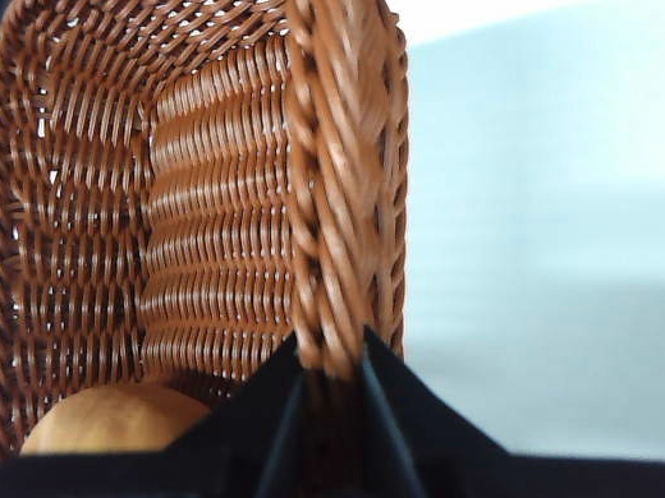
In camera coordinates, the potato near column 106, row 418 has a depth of 19cm.
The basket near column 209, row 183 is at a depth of 23cm.
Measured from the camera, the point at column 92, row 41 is 24cm away.
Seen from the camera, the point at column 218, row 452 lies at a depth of 6cm.
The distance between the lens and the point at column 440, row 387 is 28cm.
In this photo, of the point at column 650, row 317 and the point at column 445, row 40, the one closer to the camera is the point at column 650, row 317.
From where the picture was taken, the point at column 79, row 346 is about 24cm away.
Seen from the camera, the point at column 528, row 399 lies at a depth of 26cm.
